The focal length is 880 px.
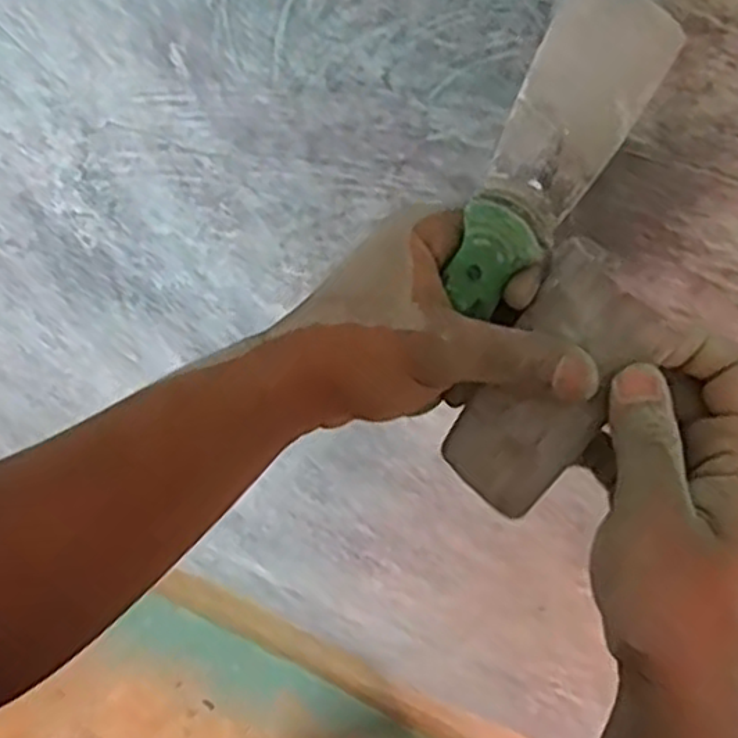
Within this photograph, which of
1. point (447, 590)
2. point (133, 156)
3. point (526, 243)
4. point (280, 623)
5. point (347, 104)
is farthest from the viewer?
point (280, 623)

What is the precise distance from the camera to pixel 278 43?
0.40m

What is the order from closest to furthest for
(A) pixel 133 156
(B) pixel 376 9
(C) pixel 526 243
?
(C) pixel 526 243, (B) pixel 376 9, (A) pixel 133 156

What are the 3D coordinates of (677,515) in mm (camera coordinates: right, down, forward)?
(100, 47, 286)

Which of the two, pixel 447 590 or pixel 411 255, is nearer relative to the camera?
pixel 411 255

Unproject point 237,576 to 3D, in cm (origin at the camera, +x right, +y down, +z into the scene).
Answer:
(-21.1, 33.4, 141.0)

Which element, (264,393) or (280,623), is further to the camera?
(280,623)

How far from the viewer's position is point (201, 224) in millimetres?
566

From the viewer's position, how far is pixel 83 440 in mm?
350

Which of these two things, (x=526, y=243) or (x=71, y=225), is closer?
(x=526, y=243)

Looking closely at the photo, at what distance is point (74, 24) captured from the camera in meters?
0.45

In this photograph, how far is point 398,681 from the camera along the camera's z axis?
56.53 inches

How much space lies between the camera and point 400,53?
372 millimetres

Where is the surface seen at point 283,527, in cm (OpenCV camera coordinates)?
(-10.5, 19.6, 107.9)

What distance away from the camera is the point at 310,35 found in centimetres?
38.5

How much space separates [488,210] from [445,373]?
6.1cm

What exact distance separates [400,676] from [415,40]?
1220 mm

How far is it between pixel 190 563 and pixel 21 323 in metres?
0.69

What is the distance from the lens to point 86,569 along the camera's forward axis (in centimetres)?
36.3

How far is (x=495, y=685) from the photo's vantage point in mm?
1180

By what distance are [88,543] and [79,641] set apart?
0.05 meters

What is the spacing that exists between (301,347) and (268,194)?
0.20 meters

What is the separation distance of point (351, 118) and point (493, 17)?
3.99 inches
